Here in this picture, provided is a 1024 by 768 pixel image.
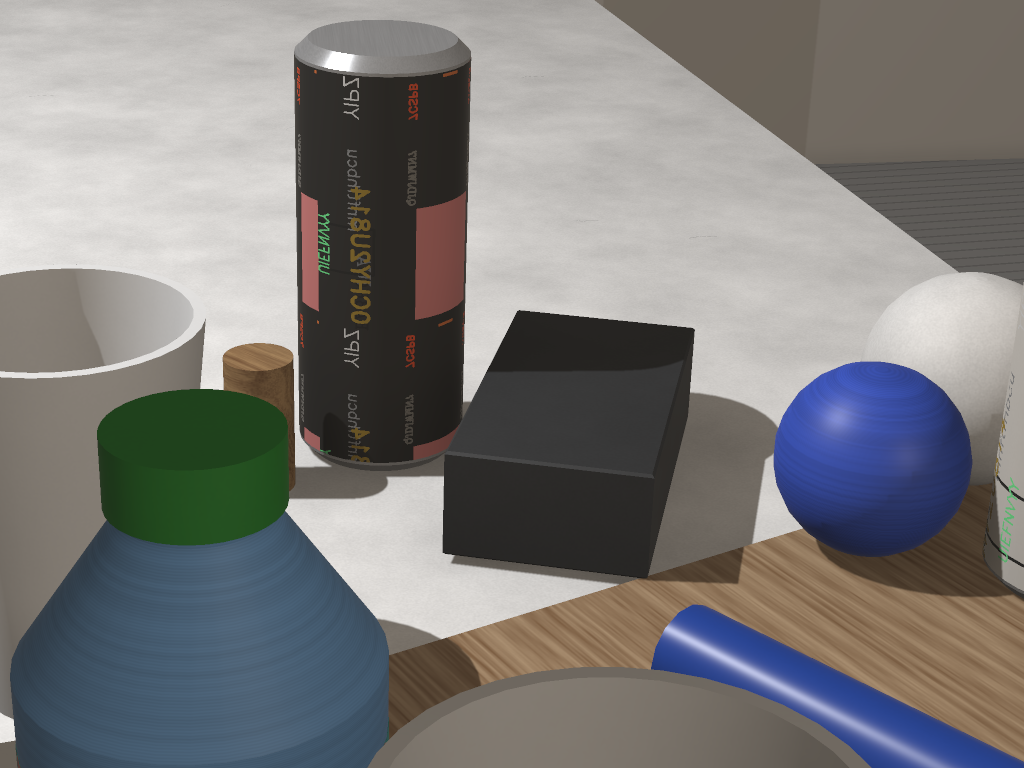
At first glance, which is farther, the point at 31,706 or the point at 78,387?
the point at 78,387

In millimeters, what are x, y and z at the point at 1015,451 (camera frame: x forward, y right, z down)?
(522, 139, 19)

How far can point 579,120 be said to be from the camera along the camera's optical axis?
0.967m

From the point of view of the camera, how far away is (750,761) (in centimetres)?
29.0

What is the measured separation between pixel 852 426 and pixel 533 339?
4.91 inches

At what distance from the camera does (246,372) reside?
563mm

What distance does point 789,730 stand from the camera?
284 millimetres

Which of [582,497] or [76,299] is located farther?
[582,497]

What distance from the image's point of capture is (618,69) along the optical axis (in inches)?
41.83

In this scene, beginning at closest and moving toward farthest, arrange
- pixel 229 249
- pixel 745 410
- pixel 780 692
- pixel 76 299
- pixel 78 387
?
pixel 78 387
pixel 780 692
pixel 76 299
pixel 745 410
pixel 229 249

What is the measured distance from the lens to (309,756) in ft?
0.977

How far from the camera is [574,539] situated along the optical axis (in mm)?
536

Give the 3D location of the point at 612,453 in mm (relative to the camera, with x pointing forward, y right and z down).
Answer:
(536, 28, 20)

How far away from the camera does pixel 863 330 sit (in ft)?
2.366

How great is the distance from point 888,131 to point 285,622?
3.918 metres

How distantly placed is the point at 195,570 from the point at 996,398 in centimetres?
32.9

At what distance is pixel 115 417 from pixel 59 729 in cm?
5.0
